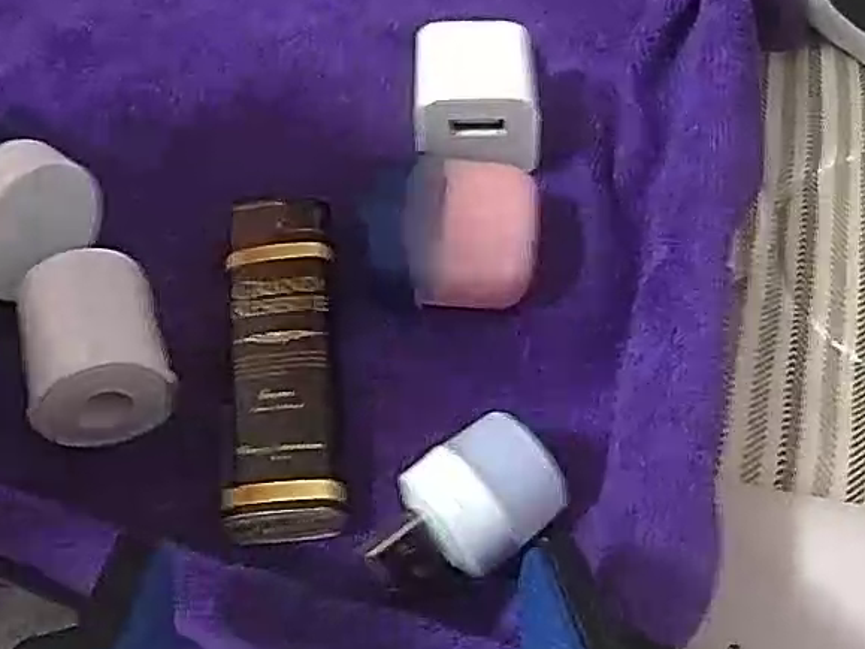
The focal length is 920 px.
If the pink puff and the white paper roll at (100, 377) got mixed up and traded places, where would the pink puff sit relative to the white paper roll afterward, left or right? left
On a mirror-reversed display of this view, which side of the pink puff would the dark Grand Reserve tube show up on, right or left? right
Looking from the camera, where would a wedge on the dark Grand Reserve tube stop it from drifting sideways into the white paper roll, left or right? left
